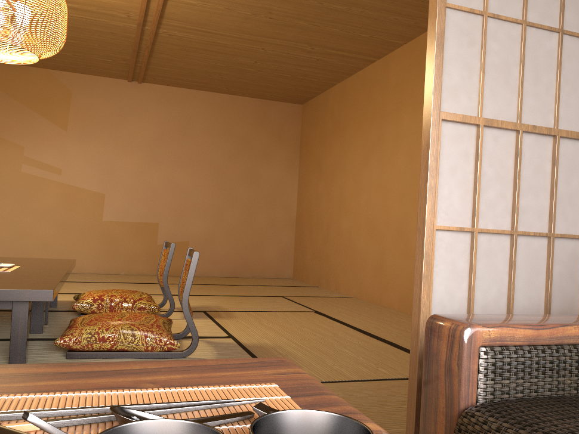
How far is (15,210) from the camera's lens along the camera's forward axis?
20.9 ft

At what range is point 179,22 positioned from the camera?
4.81 metres

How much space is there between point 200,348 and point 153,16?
3151mm

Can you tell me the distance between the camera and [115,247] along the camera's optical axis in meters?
6.75

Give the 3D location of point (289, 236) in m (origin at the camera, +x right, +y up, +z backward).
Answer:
(0.00, -0.29, -7.54)

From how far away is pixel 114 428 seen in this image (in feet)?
1.11

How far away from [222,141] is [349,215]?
2.28m

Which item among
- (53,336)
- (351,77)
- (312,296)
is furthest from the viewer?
(351,77)

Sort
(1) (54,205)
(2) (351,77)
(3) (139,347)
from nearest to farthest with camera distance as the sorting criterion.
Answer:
(3) (139,347) < (2) (351,77) < (1) (54,205)

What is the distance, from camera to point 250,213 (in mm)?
7351

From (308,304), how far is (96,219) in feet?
10.7

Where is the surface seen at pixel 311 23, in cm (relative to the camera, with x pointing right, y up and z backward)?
(19, 169, -466)

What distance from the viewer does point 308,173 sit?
7198 millimetres

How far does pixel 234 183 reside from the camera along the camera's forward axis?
287 inches

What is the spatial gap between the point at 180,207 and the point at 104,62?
2.01 metres

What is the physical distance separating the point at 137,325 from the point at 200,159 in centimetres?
467

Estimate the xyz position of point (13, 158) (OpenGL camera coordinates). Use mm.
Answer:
(-3328, 708, -6376)

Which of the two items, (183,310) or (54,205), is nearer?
(183,310)

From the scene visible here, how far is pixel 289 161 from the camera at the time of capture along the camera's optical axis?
24.8 ft

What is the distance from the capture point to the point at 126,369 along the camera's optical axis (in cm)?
61

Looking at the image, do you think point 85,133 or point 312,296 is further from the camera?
point 85,133

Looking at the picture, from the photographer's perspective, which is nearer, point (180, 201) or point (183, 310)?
point (183, 310)

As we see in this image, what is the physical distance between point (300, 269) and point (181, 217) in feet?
5.75
